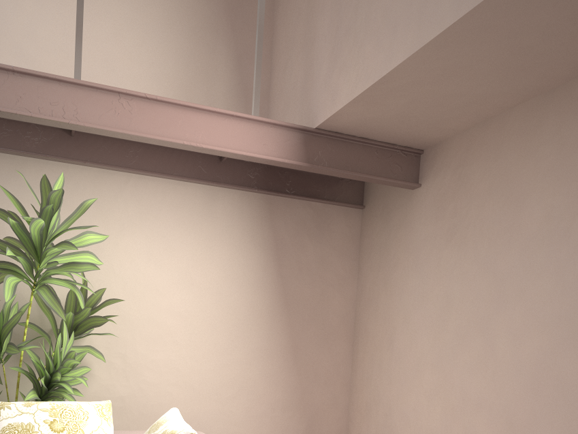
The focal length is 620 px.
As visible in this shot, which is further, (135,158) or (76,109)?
(135,158)

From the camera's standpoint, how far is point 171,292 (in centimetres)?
383

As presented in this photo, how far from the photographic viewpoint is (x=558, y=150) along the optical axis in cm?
273

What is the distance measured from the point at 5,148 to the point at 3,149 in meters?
0.01

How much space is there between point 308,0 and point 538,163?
1.72 m

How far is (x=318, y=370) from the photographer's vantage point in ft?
13.4

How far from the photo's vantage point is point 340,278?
4259 mm

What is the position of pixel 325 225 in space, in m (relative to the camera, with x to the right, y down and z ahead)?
(0.24, 0.06, 4.28)

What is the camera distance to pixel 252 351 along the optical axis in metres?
3.95

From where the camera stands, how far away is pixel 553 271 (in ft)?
8.56

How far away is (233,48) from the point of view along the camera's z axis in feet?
14.3

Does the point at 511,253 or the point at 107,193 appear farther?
the point at 107,193

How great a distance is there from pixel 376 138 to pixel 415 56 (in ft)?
3.24

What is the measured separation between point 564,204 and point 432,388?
119 cm

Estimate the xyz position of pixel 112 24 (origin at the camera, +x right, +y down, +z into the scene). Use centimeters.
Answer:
(-104, -109, 409)

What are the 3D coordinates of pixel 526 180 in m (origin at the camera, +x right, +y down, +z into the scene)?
(1.07, -0.16, 2.88)

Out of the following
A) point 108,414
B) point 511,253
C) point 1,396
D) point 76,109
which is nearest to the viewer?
point 108,414

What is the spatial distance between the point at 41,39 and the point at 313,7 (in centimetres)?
156

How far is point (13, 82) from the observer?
305cm

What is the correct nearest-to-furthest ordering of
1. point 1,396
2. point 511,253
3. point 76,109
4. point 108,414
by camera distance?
1. point 108,414
2. point 511,253
3. point 76,109
4. point 1,396

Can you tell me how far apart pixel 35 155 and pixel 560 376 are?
296cm

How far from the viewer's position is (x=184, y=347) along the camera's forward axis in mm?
3801

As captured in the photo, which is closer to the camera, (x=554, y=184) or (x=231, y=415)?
(x=554, y=184)
